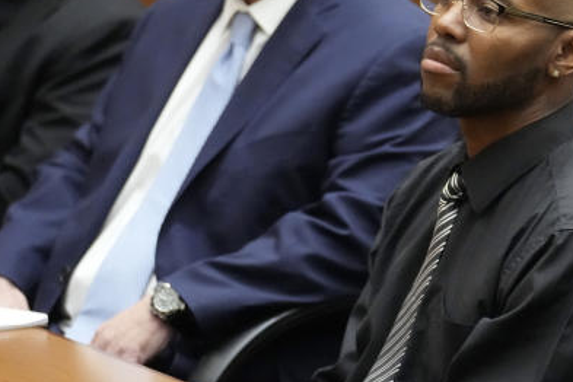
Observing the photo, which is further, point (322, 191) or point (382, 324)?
point (322, 191)

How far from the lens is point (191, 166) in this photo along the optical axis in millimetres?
7041

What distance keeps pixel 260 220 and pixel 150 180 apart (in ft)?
1.40

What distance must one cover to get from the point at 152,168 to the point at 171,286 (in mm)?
757

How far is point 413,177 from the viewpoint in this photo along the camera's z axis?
6.04m

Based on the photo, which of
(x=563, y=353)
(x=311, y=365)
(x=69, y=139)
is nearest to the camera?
(x=563, y=353)

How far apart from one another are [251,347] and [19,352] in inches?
33.2

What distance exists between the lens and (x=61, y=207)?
25.3ft

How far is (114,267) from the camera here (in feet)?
23.3

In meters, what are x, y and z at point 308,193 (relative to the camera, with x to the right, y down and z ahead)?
(0.04, 0.00, 6.92)

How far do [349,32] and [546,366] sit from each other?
1.94 m

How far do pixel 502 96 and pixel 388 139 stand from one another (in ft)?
4.05

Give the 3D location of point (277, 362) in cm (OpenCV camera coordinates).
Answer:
(-1, 29, 661)

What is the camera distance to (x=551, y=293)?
5.14 m

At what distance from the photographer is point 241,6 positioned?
7.35 metres

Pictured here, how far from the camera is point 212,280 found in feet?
21.5

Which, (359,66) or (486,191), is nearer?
(486,191)

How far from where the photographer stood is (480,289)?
531 centimetres

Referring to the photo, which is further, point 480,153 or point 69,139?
point 69,139

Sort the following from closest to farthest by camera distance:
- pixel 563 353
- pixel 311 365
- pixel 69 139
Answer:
pixel 563 353 < pixel 311 365 < pixel 69 139

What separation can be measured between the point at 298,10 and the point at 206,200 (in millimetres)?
406

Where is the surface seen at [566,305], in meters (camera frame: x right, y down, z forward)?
(0.38, 0.15, 5.17)

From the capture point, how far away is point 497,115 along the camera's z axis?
560 centimetres
